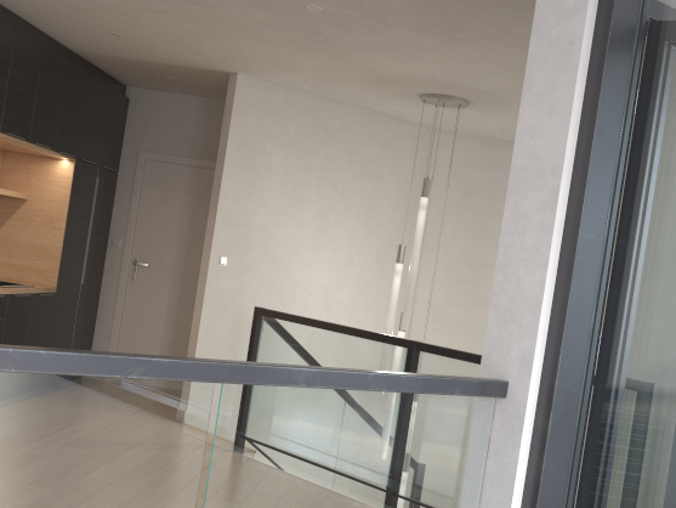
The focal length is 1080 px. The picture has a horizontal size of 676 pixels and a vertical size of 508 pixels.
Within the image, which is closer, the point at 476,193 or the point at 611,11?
the point at 611,11

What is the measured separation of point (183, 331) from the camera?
984 cm

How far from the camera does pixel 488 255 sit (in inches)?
380

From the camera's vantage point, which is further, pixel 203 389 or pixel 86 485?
pixel 203 389

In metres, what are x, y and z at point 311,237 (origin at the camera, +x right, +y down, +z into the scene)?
(-0.22, -0.13, 8.84)

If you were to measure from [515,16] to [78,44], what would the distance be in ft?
13.0

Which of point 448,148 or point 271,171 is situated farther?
point 448,148

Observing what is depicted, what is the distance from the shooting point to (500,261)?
327 centimetres

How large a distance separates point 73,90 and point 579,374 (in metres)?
6.15

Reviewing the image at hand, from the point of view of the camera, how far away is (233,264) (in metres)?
8.37

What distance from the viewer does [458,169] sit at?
968 cm

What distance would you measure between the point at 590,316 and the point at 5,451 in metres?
1.75

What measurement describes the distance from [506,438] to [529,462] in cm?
10

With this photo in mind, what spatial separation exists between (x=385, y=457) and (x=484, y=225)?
6883 millimetres

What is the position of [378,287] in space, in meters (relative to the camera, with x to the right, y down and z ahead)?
(0.35, 0.29, 9.37)

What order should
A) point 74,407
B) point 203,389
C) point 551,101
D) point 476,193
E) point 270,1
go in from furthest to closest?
point 476,193
point 270,1
point 551,101
point 203,389
point 74,407

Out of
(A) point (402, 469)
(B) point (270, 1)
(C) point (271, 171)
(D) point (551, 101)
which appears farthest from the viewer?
(C) point (271, 171)

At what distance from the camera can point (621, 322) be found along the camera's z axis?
3115mm

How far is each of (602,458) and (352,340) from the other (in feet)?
11.8

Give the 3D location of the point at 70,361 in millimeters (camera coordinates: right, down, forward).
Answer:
(-562, 226, 2271)

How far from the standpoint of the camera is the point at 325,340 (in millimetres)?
6817

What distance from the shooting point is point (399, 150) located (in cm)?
939

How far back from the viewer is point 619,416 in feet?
10.1
